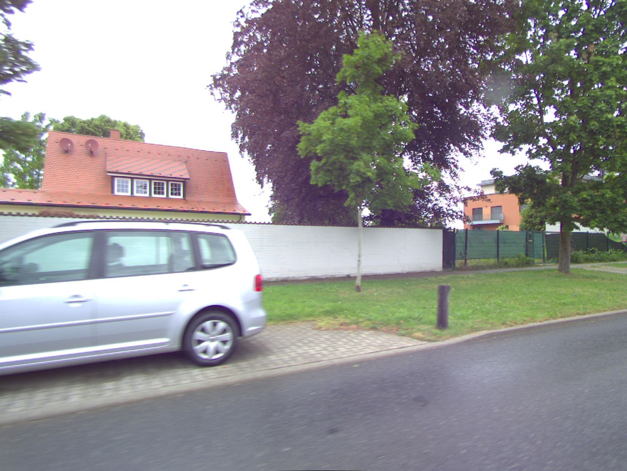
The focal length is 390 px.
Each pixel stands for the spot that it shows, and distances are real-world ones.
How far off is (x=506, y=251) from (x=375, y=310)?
16143 mm

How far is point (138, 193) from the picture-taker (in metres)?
27.1

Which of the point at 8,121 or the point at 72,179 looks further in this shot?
the point at 72,179

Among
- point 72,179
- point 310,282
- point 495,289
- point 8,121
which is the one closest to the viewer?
point 8,121

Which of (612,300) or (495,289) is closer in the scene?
(612,300)

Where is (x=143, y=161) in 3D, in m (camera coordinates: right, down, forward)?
(-12.38, -5.19, 28.51)

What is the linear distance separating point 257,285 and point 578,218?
1584cm

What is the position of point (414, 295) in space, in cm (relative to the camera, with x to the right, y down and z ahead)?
(243, 138, 919)

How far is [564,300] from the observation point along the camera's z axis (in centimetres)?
873

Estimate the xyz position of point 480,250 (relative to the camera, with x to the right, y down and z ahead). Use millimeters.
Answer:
(8561, 736, 19545)

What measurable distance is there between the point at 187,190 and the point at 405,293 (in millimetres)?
22934

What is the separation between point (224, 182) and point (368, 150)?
21814mm

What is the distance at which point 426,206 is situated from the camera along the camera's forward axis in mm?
15715

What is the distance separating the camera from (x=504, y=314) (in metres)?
7.01

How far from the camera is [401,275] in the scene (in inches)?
591

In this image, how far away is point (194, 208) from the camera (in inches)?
1018

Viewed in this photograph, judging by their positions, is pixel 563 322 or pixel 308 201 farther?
pixel 308 201

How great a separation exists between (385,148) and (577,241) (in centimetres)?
2076

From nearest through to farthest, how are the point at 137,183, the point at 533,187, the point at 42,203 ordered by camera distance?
the point at 533,187, the point at 42,203, the point at 137,183

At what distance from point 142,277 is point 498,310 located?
20.7 feet

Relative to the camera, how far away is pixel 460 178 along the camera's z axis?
58.5 feet

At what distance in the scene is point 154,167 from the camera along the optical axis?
28.0 meters

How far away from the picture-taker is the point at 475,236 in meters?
19.4
